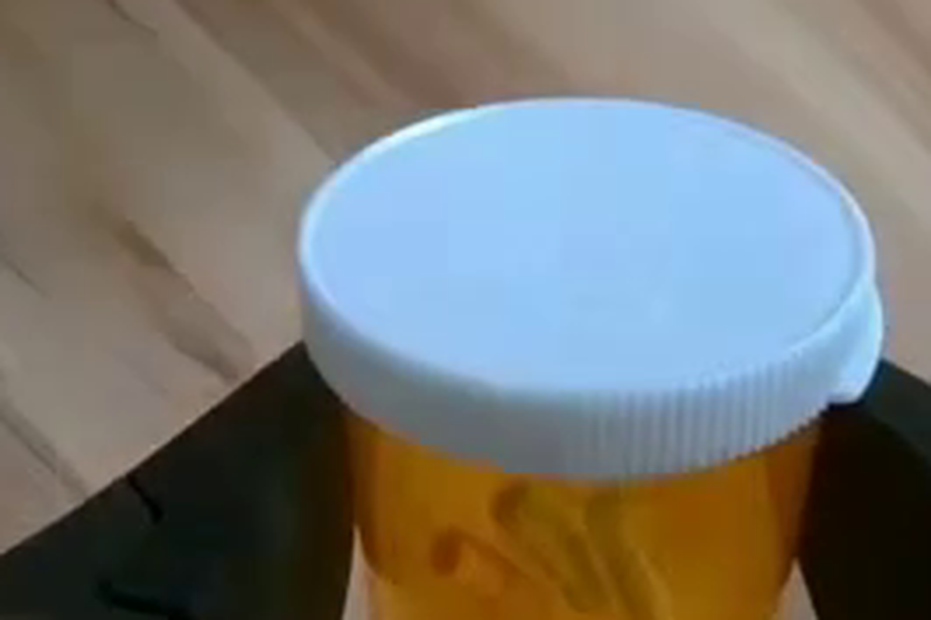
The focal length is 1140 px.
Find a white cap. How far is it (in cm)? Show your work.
Position in the image: (593, 260)
Edge pixels: (306, 288), (876, 288)
Apparent span = 876 - 306 = 570 px
Real span ≈ 4.2 cm
Distance = focal length · real span / apparent span = 1140 · 4.2 / 570 = 8.4 cm
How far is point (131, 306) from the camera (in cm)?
26.8
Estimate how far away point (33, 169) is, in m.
0.28
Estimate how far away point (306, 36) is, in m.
0.28
